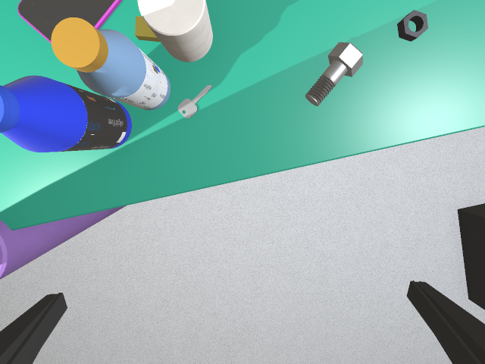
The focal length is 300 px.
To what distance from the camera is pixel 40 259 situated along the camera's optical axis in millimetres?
1320

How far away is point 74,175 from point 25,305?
1.370 m

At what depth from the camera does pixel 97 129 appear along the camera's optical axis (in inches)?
10.53

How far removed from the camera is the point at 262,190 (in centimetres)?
130.0

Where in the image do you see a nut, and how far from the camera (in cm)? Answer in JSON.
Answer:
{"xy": [419, 24], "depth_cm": 33.7}

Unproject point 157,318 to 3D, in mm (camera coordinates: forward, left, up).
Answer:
(1368, 383, -620)

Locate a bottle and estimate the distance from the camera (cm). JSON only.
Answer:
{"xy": [111, 63], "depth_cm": 21.1}

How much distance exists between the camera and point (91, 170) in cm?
35.8

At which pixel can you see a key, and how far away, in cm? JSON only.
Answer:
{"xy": [191, 105], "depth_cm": 34.8}

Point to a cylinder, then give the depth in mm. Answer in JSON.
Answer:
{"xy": [180, 27], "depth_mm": 256}

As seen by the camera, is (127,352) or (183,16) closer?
(183,16)

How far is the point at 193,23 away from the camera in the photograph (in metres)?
0.256

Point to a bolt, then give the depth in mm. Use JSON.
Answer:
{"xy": [339, 66], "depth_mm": 324}

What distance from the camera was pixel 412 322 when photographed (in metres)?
1.397

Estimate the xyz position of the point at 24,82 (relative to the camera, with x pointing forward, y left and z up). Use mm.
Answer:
(209, 151, 69)

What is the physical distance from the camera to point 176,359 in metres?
1.396

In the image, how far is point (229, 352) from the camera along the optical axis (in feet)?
4.584

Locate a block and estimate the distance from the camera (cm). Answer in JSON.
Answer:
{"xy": [144, 30], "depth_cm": 32.5}

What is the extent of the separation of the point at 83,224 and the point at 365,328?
1.355 m

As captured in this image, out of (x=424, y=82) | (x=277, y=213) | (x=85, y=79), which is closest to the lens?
(x=85, y=79)

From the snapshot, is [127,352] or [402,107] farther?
[127,352]

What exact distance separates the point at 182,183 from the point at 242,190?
939 mm

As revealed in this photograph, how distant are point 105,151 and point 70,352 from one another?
1449 mm
